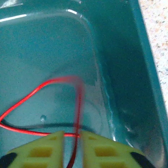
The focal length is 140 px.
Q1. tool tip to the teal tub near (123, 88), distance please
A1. About 56 mm straight-line.

